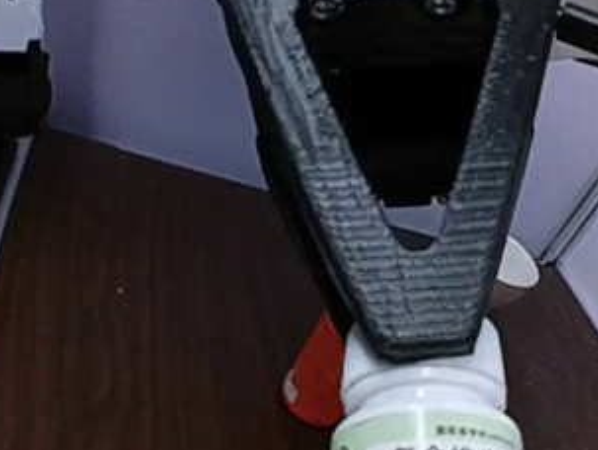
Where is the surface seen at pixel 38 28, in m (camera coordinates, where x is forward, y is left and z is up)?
(0.425, 0.182, 0.130)

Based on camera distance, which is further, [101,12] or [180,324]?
[101,12]

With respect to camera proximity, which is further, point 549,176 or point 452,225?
point 549,176

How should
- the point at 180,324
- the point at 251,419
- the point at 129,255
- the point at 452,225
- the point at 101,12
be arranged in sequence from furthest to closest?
the point at 101,12 > the point at 129,255 > the point at 180,324 > the point at 251,419 > the point at 452,225

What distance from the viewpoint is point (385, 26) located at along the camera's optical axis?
0.12 m

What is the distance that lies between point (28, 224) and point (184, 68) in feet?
0.83

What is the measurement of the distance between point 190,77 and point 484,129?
0.63 meters

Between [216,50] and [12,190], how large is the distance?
26.0 cm

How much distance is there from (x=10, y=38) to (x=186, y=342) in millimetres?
255

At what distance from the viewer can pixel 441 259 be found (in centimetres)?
9.7

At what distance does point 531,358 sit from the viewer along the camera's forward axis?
68.9cm

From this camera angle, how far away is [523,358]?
0.68 m

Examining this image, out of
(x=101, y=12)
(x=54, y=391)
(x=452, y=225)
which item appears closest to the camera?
(x=452, y=225)

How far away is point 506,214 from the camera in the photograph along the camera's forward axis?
0.10m

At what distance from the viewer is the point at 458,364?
0.09 m

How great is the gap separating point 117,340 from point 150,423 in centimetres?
7.3

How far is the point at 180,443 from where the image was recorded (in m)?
0.43

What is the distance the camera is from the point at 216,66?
69.8 cm

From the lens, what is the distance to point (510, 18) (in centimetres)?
10.9

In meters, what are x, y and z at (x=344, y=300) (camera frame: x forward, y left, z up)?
(0.101, -0.007, -0.012)

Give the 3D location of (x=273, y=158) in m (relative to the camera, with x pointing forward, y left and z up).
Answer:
(0.112, 0.004, 0.011)

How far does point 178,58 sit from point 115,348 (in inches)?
13.24
